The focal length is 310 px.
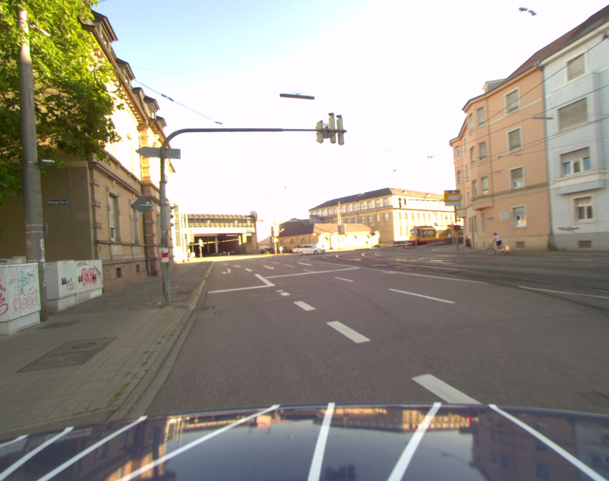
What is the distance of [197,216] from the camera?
7598 cm

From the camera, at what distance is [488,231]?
29.2 meters

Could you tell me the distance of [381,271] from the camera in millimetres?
16750

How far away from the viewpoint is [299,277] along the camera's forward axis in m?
16.7

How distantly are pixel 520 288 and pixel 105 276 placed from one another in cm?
1538

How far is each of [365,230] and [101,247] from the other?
6458cm

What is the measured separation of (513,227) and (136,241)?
96.4 feet

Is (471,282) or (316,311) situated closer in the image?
(316,311)

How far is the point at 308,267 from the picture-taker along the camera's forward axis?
22639 millimetres

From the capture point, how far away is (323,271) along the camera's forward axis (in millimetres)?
19028

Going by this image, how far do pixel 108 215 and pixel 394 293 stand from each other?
1271 centimetres

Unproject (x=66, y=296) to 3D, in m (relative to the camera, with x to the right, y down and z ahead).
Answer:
(-6.99, 1.67, 9.99)

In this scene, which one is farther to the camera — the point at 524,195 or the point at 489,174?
the point at 489,174

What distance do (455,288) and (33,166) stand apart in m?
12.0

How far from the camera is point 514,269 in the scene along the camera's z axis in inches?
536

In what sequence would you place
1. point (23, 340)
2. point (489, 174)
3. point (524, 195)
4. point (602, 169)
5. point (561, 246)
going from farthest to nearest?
point (489, 174) > point (524, 195) > point (561, 246) > point (602, 169) > point (23, 340)

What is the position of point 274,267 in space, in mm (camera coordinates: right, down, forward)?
(-2223, 2188, 25021)

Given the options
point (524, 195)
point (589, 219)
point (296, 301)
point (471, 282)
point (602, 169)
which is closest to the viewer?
point (296, 301)

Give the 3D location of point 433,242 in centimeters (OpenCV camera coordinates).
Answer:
(2176, 35, 5042)

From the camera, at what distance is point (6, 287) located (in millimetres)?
6896

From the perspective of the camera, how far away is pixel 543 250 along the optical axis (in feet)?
78.1

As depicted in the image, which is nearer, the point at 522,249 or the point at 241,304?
the point at 241,304

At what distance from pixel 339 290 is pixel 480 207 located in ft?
81.1
